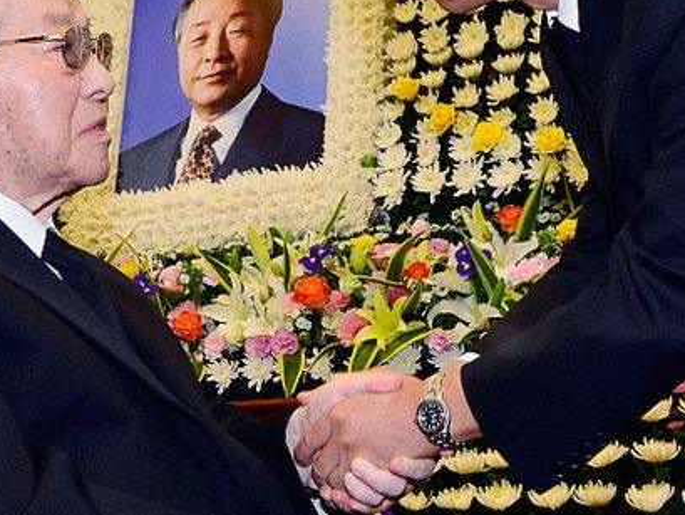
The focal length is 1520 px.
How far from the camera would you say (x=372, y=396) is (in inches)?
88.4

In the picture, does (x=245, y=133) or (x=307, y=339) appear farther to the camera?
(x=245, y=133)

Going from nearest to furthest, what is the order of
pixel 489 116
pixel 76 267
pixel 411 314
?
pixel 76 267 < pixel 411 314 < pixel 489 116

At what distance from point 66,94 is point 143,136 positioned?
309 cm

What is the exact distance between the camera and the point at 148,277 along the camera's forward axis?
4.61 metres

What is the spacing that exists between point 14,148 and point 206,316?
2015 millimetres

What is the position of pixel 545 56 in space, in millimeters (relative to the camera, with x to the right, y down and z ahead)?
(311, -308, 2314)

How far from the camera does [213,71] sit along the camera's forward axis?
17.6 ft

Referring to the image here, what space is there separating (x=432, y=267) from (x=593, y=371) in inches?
83.4

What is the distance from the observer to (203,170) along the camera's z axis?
5287 mm

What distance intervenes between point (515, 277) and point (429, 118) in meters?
1.27

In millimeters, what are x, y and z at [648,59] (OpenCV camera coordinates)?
(369, -238, 1818)

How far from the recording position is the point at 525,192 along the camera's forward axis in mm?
4606

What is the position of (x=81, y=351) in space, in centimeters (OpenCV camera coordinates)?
(-35, 13, 205)

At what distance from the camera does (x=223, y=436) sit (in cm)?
214

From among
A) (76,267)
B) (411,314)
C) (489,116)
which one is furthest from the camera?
(489,116)

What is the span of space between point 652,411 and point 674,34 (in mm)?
1446

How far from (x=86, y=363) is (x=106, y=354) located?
58mm

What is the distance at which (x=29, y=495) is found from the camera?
1.77 m

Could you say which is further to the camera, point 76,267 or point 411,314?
point 411,314

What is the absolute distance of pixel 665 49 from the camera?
1.79 meters

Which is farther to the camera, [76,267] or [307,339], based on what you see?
[307,339]

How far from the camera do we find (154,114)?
5450 mm
